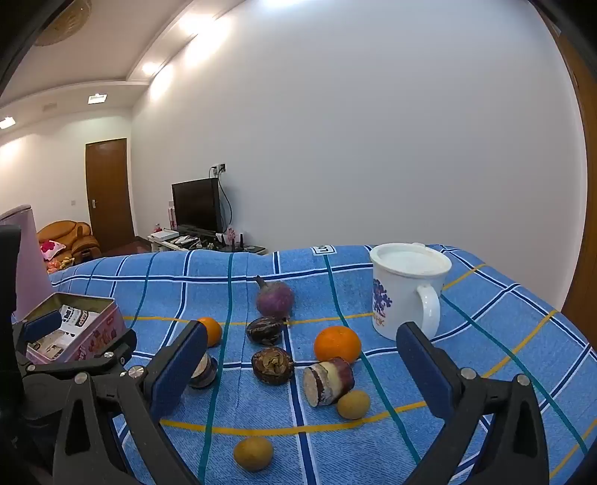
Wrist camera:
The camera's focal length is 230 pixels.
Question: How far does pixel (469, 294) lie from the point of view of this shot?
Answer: The estimated depth of pixel (469, 294) from the camera is 10.5 inches.

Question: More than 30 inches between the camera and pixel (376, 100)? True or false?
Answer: true

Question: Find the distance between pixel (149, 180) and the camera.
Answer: From the viewpoint of this photo, pixel (149, 180) is 106.4 inches away.

